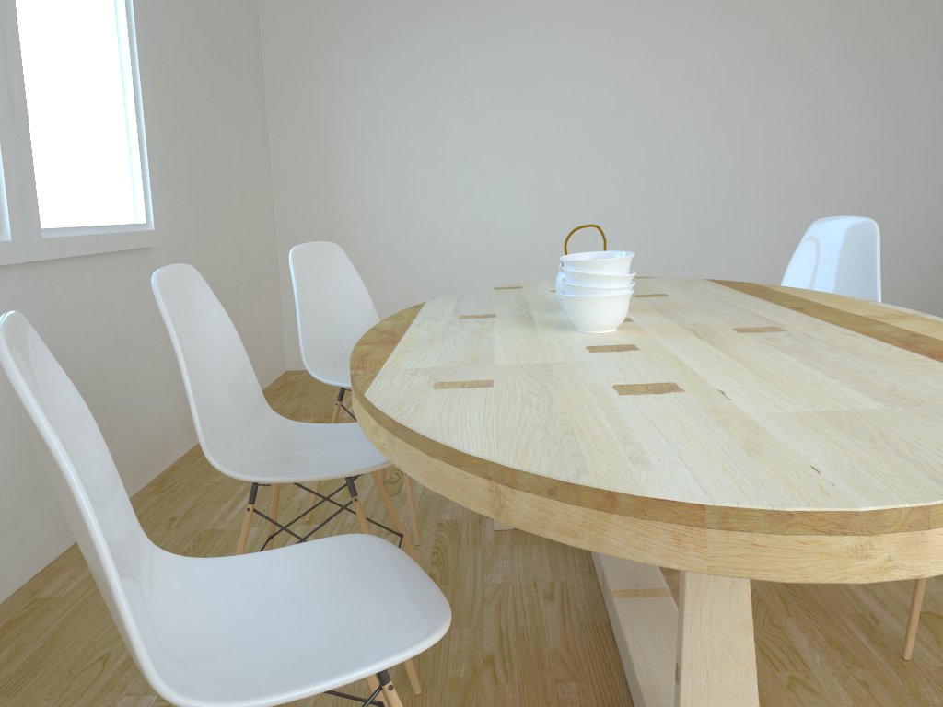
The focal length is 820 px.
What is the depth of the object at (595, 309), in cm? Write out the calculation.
Endpoints: (558, 297), (632, 295)
True span ≈ 15.2 cm
Span in pixels = √((632 - 558)² + (297 - 295)²) = 74 px
Distance from the camera = focal length × true span / span in pixels = 820 × 15.2 / 74 = 168.4 cm
